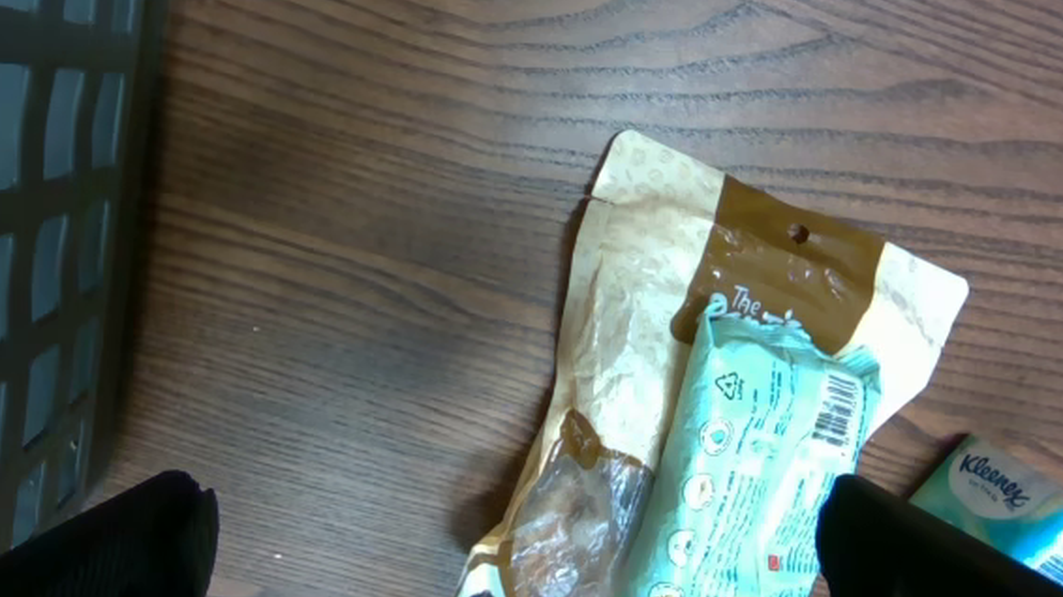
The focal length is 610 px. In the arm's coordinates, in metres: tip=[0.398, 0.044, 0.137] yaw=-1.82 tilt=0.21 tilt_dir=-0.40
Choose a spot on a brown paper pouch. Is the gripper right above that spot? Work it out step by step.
Brown paper pouch: at (692, 243)
Where the gripper would land: (483, 286)
Offset right in the picture: about 0.073 m
Offset up in the picture: about 0.021 m
Picture right, in the arm's axes = (cos(yaw), sin(yaw)) = (cos(-1.82), sin(-1.82)) = (-0.247, -0.969)
Picture up, in the arm's axes = (-sin(yaw), cos(yaw)) = (0.969, -0.247)
Move = offset right * picture right + offset up * picture up = 0.073 * (-0.247, -0.969) + 0.021 * (0.969, -0.247) = (0.002, -0.076) m
Goal = tip + move = (0.398, 0.044) + (0.002, -0.076) = (0.400, -0.032) m
Distance to move = sqrt(0.002^2 + (-0.076)^2) = 0.076 m
Lined up (within 0.02 m)? 0.076 >= 0.02, so no
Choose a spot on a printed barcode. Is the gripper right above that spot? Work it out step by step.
Printed barcode: at (838, 406)
Where the gripper would land: (483, 286)
Offset right in the picture: about 0.125 m
Offset up in the picture: about -0.034 m
Picture right, in the arm's axes = (cos(yaw), sin(yaw)) = (cos(-1.82), sin(-1.82)) = (-0.247, -0.969)
Picture up, in the arm's axes = (-sin(yaw), cos(yaw)) = (0.969, -0.247)
Move = offset right * picture right + offset up * picture up = 0.125 * (-0.247, -0.969) + (-0.034) * (0.969, -0.247) = (-0.064, -0.113) m
Goal = tip + move = (0.398, 0.044) + (-0.064, -0.113) = (0.334, -0.069) m
Distance to move = sqrt((-0.064)^2 + (-0.113)^2) = 0.130 m
Lined up (within 0.02 m)? 0.130 >= 0.02, so no
